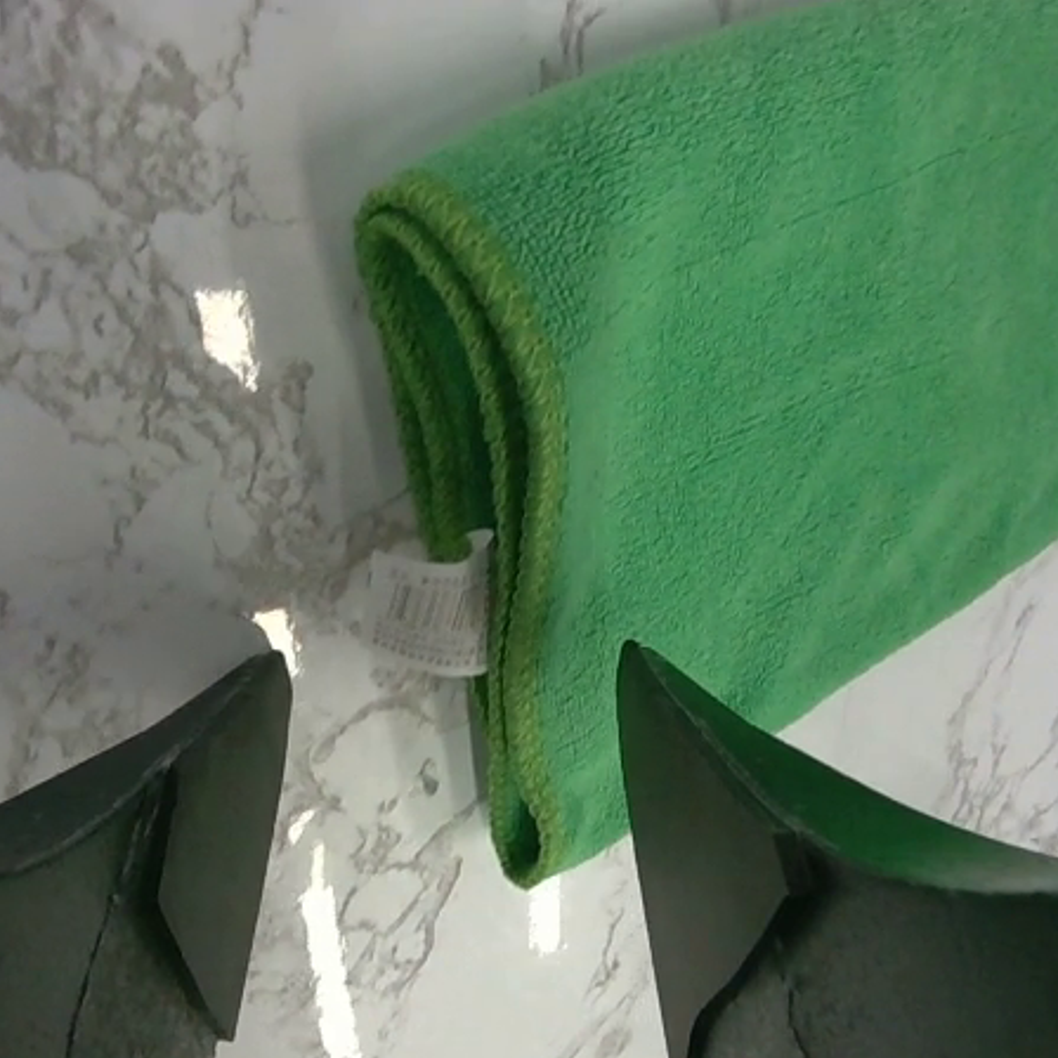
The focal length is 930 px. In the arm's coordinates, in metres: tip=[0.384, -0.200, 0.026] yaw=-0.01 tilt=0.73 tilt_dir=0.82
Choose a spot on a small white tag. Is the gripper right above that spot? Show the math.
Small white tag: at (426, 624)
Spot straight below the gripper: (442, 671)
Error right in the picture ≈ -0.002 m
Error up in the picture ≈ 0.008 m
Picture right, in the arm's axes = (cos(yaw), sin(yaw)) = (cos(-0.01), sin(-0.01)) = (1.000, -0.010)
Picture up, in the arm's axes = (-sin(yaw), cos(yaw)) = (0.010, 1.000)
Move = error right · picture right + error up · picture up = -0.002 · (1.000, -0.010) + 0.008 · (0.010, 1.000) = (-0.002, 0.008) m
Goal = tip + move = (0.384, -0.200) + (-0.002, 0.008) = (0.382, -0.192) m
Distance to move = √((-0.002)² + 0.008²) = 0.008 m
Lined up (within 0.02 m)? 0.008 < 0.02, so yes
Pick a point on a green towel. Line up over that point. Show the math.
Green towel: at (804, 312)
Spot straight below the gripper: (442, 671)
Error right in the picture ≈ 0.070 m
Error up in the picture ≈ 0.053 m
Picture right, in the arm's axes = (cos(yaw), sin(yaw)) = (cos(-0.01), sin(-0.01)) = (1.000, -0.010)
Picture up, in the arm's axes = (-sin(yaw), cos(yaw)) = (0.010, 1.000)
Move = error right · picture right + error up · picture up = 0.070 · (1.000, -0.010) + 0.053 · (0.010, 1.000) = (0.071, 0.052) m
Goal = tip + move = (0.384, -0.200) + (0.071, 0.052) = (0.455, -0.148) m
Distance to move = √(0.071² + 0.052²) = 0.088 m
Lined up already (within 0.02 m)? 0.088 ≥ 0.02, so no
